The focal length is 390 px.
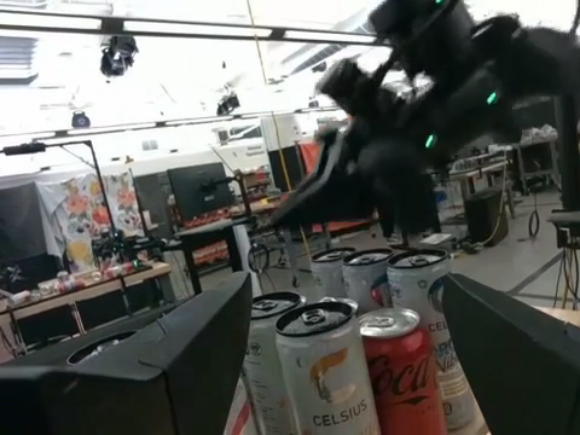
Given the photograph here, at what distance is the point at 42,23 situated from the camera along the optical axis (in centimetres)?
264.0

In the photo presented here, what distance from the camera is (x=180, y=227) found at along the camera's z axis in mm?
3234

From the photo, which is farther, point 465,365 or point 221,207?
point 221,207

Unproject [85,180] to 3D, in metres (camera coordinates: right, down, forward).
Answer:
(-2.074, -0.374, 4.083)

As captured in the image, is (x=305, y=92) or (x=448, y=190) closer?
(x=448, y=190)

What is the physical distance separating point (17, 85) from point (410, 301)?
4.74 meters

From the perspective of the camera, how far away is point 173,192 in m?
3.07

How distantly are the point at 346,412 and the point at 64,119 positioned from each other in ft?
15.37

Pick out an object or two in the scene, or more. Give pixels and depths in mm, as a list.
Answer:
- white can (319, 369): 237 mm

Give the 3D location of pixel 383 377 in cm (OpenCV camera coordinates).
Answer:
(6.8, 11.6, 27.9)

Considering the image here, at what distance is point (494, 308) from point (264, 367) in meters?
0.23

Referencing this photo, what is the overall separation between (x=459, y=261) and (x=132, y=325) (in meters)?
2.93

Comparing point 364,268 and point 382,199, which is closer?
point 382,199

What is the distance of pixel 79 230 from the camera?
13.256 ft

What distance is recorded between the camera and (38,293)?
256.0cm

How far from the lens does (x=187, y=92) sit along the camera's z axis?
475.7 centimetres

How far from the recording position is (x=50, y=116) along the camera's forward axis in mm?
4075

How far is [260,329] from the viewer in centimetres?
27.6
